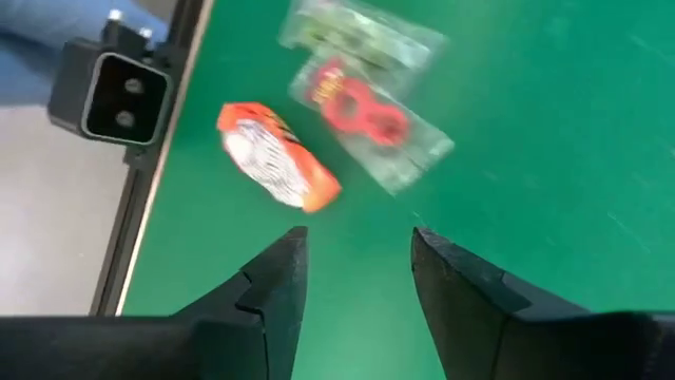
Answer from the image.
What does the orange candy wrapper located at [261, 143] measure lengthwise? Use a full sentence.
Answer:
Tip to tip, the orange candy wrapper located at [261, 143] measures about 75 mm.
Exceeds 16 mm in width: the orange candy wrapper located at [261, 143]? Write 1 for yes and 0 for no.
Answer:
1
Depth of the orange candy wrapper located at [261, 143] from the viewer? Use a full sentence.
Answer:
The camera depth at the orange candy wrapper located at [261, 143] is 172 mm.
